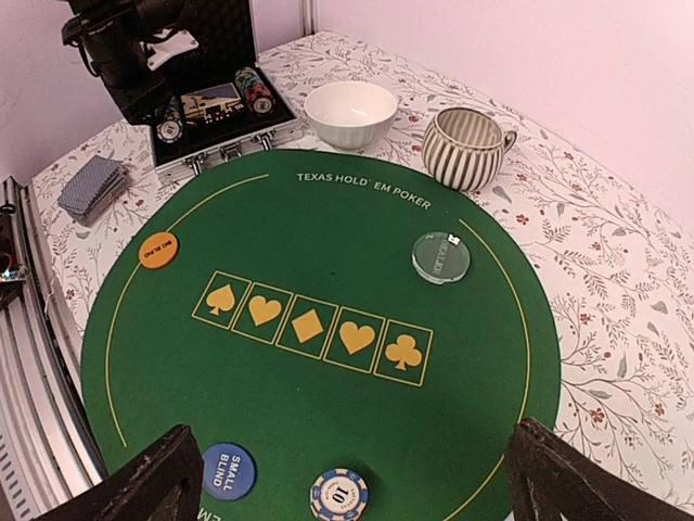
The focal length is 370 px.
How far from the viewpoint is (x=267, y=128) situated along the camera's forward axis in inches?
17.96

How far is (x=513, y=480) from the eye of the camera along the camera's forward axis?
90 millimetres

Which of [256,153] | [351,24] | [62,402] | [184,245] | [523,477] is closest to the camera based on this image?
[523,477]

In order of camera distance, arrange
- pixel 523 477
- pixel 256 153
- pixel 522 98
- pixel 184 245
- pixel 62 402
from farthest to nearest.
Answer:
pixel 522 98, pixel 256 153, pixel 184 245, pixel 62 402, pixel 523 477

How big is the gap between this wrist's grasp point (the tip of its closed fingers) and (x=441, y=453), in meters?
0.22

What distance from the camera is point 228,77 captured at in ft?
1.80

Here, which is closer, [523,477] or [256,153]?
[523,477]

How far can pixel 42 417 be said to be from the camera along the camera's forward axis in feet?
0.85

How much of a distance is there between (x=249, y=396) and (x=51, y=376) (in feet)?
0.75

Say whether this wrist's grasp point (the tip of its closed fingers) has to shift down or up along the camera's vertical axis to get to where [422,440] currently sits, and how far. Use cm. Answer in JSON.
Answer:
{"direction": "down", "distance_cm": 9.5}

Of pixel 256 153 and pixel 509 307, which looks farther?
pixel 256 153

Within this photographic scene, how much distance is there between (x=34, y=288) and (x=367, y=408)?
0.43 meters

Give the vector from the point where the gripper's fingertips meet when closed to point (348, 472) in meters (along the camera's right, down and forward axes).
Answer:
(-0.002, 0.103, 0.145)

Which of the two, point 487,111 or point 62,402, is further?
point 487,111

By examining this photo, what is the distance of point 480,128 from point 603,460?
1.295ft

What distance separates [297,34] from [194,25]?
361mm

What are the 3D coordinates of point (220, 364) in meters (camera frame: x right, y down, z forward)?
(-0.114, 0.094, 0.308)

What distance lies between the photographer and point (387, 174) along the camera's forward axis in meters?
0.45

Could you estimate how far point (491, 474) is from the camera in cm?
25.3

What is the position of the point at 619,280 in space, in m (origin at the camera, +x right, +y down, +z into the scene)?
(0.327, 0.026, 0.364)

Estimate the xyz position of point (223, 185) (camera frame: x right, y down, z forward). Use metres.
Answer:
(-0.153, -0.090, 0.430)

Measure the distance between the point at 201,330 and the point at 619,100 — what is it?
61.7 cm

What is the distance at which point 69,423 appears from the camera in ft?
0.86

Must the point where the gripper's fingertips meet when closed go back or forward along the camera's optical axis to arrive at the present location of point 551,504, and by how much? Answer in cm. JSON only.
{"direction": "back", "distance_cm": 2.4}

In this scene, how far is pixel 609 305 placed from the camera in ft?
1.13

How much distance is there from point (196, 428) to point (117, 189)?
13.43 inches

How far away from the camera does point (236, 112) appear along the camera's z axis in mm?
509
